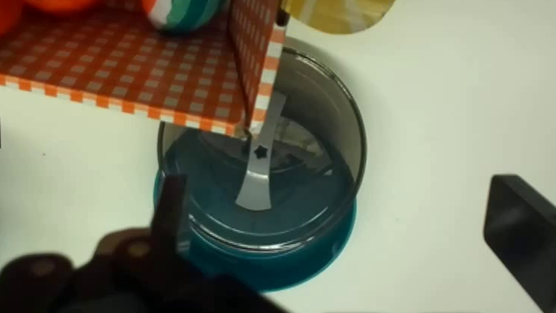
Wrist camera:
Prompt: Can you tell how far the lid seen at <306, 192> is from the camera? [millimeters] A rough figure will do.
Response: I'd estimate 306 mm.

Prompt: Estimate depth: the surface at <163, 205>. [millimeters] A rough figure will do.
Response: Approximately 135 mm.

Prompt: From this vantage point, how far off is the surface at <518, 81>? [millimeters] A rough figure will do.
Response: Close to 309 mm.

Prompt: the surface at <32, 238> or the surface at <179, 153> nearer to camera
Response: The surface at <179, 153> sits closer.

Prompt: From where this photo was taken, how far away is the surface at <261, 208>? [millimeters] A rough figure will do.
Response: That's 299 mm.

